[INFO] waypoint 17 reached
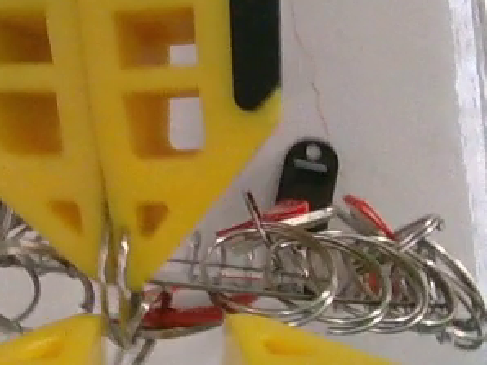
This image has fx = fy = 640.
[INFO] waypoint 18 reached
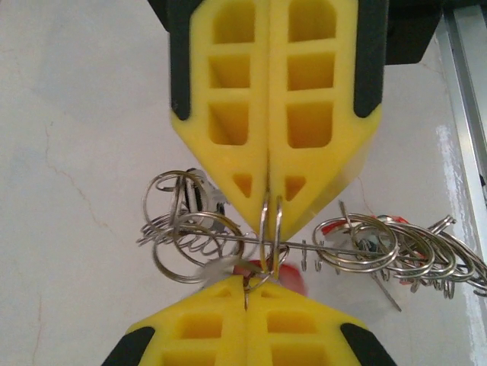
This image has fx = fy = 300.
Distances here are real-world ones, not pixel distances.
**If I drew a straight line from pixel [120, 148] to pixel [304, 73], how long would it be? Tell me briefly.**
I get 33.4 cm.

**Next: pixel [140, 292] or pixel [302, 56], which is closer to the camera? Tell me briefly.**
That would be pixel [302, 56].

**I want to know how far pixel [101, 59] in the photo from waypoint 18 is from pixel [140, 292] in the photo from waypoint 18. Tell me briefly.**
Straight line: 33.0 cm.

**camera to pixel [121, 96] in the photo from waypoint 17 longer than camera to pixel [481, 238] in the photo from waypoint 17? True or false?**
False.

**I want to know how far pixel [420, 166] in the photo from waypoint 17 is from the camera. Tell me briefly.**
Somewhere near 27.5 cm.

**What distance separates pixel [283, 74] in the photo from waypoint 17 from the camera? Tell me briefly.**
27.6 cm from the camera.

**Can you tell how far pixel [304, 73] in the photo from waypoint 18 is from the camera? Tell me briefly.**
I'd estimate 7.2 cm.

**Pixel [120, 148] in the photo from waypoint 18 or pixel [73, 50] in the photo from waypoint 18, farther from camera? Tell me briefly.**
Looks like pixel [73, 50] in the photo from waypoint 18.

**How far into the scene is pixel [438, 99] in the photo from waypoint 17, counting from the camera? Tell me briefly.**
Maybe 27.5 cm.

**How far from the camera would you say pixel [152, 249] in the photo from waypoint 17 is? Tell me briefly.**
It's 9.3 cm away.

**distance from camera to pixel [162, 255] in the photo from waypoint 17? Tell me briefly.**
I'd estimate 9.4 cm.

